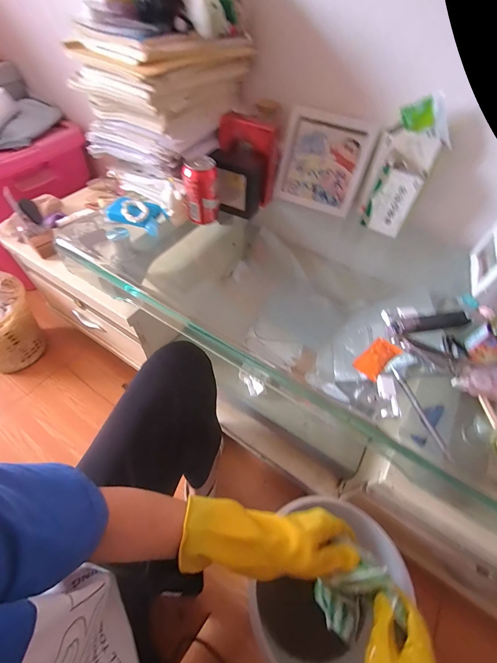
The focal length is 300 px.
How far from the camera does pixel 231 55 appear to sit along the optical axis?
1.754ft

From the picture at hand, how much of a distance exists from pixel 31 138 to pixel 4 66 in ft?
1.045

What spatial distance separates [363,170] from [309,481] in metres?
0.695

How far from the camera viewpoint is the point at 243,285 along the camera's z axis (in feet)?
3.079

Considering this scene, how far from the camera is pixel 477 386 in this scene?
1.340ft

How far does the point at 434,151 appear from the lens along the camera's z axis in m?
0.522

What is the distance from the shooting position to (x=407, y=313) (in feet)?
1.572

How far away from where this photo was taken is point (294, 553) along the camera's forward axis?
0.366 m

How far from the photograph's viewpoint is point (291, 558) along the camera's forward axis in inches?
14.25

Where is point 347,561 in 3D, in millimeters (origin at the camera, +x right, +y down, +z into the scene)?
(128, 296, 383)

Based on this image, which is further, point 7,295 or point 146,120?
point 7,295

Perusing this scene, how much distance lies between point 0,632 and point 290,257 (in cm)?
85.0

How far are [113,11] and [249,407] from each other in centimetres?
80.7

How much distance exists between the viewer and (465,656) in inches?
24.25

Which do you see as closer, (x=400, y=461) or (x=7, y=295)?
(x=400, y=461)

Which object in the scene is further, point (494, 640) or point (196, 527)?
point (494, 640)

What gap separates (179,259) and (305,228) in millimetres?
348

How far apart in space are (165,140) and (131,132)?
75 mm

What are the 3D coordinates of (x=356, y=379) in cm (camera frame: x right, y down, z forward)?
(24.2, 10.8, 66.7)

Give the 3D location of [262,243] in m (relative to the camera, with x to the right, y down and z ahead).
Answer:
(0.043, -0.259, 0.877)

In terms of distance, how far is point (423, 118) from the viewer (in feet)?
1.671

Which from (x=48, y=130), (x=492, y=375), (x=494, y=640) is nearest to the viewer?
(x=492, y=375)

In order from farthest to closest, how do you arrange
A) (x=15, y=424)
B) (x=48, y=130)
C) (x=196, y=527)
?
(x=48, y=130)
(x=15, y=424)
(x=196, y=527)
